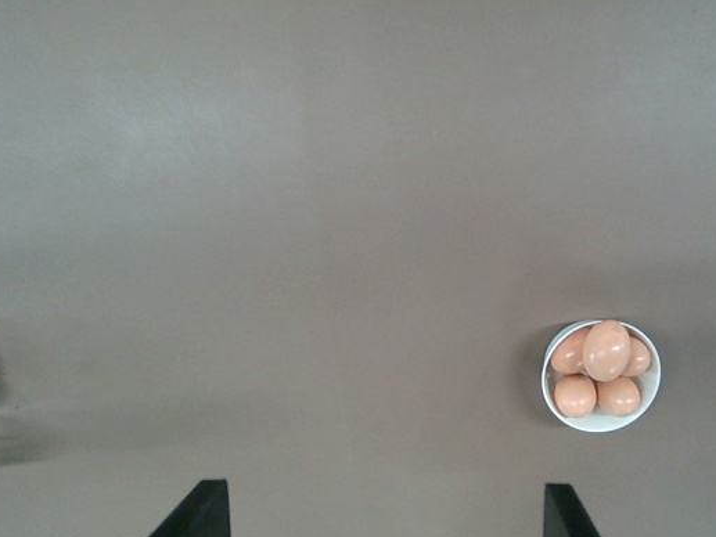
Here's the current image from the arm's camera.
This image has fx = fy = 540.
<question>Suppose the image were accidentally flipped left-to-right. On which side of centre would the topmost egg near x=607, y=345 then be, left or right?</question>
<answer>left</answer>
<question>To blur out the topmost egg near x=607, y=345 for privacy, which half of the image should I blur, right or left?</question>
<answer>right</answer>
